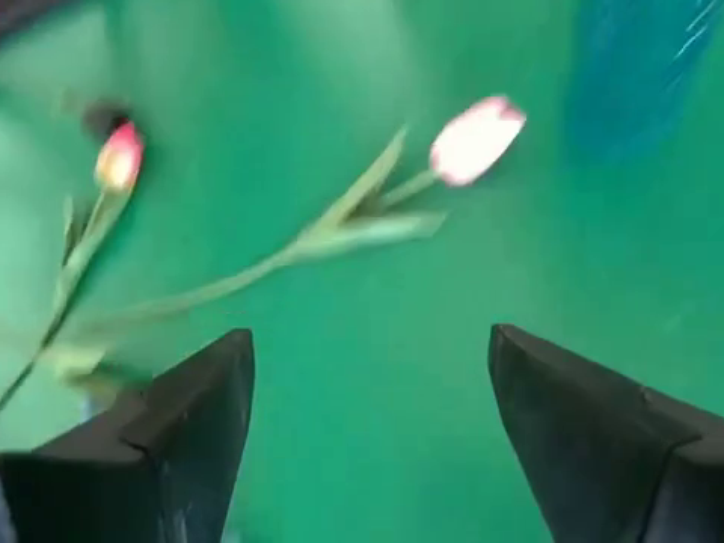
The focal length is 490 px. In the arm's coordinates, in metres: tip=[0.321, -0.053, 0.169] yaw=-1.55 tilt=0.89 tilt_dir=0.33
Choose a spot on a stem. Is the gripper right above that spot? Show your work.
Stem: at (423, 180)
Where the gripper would land: (451, 444)
Gap right in the picture ≈ 0.002 m
Gap up in the picture ≈ 0.159 m
Picture right, in the arm's axes = (cos(yaw), sin(yaw)) = (cos(-1.55), sin(-1.55)) = (0.021, -1.000)
Picture up, in the arm's axes = (-sin(yaw), cos(yaw)) = (1.000, 0.021)
Move = gap right · picture right + gap up · picture up = 0.002 · (0.021, -1.000) + 0.159 · (1.000, 0.021) = (0.159, 0.001) m
Target = tip + move = (0.321, -0.053) + (0.159, 0.001) = (0.480, -0.052) m
Distance to move = √(0.159² + 0.001²) = 0.159 m
Lined up (within 0.02 m)? 0.159 ≥ 0.02, so no
